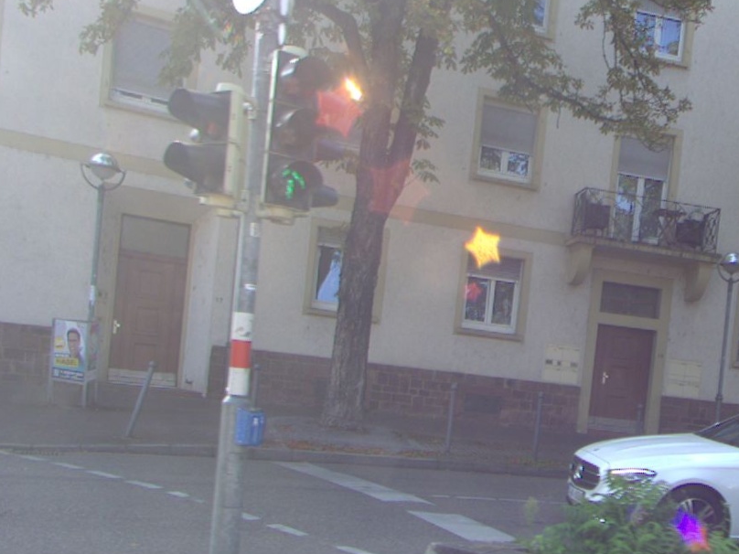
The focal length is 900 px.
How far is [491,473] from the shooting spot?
42.0 ft

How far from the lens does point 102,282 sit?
17.4m

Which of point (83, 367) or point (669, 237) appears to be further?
point (669, 237)

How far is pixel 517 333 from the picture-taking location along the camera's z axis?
1872 cm

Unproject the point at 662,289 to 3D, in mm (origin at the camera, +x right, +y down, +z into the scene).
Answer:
(6286, 180, 18870)

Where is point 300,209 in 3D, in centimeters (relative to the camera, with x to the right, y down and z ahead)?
(-36, -34, 525)

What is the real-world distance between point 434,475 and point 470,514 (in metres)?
3.05

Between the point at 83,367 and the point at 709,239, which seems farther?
the point at 709,239

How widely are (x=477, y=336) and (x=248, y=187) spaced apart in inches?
534

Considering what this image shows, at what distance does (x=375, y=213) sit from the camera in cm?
1454

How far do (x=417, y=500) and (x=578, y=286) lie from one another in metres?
10.5

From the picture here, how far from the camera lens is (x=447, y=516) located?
8.47 meters

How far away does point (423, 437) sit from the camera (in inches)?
588

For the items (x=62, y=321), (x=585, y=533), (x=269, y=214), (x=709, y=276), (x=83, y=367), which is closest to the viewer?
(x=269, y=214)

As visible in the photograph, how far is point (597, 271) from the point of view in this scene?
18844mm

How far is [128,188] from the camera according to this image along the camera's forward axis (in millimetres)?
17391

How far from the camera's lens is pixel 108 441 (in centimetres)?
1198

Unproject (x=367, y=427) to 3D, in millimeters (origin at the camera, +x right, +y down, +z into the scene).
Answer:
(-32, 2413, 15247)

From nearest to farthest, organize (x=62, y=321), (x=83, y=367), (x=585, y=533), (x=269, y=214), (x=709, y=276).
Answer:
(x=269, y=214)
(x=585, y=533)
(x=83, y=367)
(x=62, y=321)
(x=709, y=276)

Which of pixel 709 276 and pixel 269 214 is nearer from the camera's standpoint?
pixel 269 214

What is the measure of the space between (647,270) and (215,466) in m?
11.4

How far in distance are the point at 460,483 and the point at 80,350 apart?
6.44 meters

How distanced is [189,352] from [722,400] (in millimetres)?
10103
